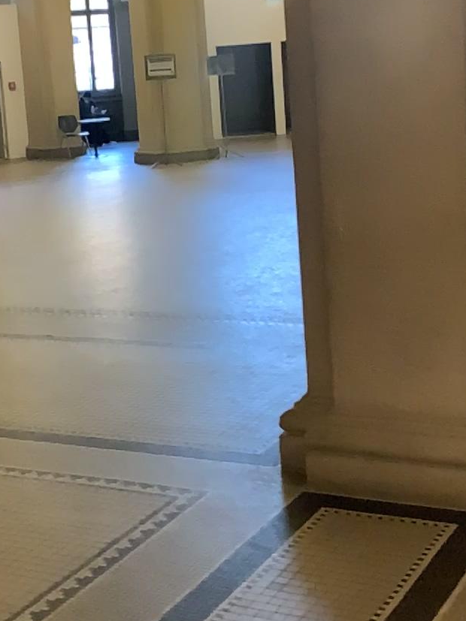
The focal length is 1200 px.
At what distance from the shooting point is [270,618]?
3454 mm

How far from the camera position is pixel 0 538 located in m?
4.13

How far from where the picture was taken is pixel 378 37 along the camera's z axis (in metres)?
4.09

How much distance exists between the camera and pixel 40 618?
139 inches

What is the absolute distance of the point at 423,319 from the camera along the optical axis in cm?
424

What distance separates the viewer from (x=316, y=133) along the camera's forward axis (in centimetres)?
426

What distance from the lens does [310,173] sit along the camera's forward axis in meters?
4.30

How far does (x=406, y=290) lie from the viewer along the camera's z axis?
4243 mm

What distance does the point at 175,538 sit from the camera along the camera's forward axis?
4052 millimetres
